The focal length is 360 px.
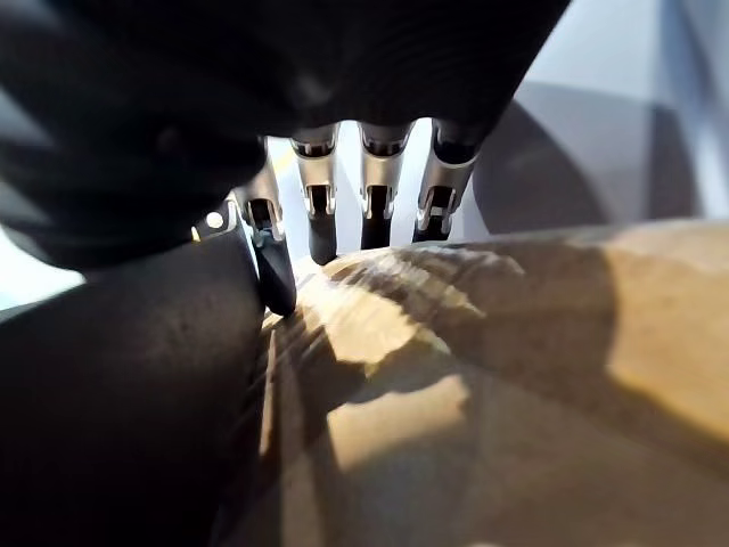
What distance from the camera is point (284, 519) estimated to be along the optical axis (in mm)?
67

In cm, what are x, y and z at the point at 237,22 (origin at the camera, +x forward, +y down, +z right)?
(4.8, -3.6, -1.5)

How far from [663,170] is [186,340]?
16.7cm

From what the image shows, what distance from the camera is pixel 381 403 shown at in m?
0.077

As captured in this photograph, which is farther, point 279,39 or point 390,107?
point 390,107

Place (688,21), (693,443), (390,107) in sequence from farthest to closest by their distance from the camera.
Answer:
(688,21) > (390,107) > (693,443)

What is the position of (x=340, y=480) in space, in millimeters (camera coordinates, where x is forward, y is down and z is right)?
(67, 35, -1)

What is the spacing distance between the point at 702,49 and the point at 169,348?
19.4 cm

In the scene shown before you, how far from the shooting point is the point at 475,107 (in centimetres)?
7.5

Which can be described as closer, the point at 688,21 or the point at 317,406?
the point at 317,406

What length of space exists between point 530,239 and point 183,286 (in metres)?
0.085

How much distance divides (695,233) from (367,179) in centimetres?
8.9

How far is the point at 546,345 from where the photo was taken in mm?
68

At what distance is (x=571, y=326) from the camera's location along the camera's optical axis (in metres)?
0.068

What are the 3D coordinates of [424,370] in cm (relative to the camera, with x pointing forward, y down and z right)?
(7.9, 1.8, 1.7)

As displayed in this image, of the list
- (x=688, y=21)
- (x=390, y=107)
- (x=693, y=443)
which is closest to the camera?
(x=693, y=443)

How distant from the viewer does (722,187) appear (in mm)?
119

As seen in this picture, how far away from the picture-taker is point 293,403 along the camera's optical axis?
0.092 meters

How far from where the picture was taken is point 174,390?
6.4 centimetres

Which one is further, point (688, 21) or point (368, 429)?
point (688, 21)

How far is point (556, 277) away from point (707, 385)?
3.3 cm

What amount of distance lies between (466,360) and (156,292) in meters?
0.062

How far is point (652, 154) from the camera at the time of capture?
133 mm
